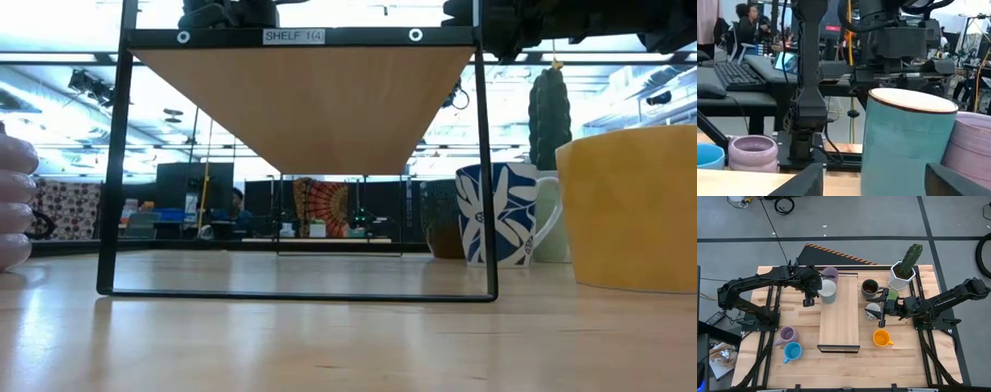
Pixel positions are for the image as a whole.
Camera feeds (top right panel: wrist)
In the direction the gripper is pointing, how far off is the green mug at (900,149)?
0.156 m
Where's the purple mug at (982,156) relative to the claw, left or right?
right
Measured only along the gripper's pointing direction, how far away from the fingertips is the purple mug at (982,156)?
0.159 m
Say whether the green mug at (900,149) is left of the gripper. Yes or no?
no
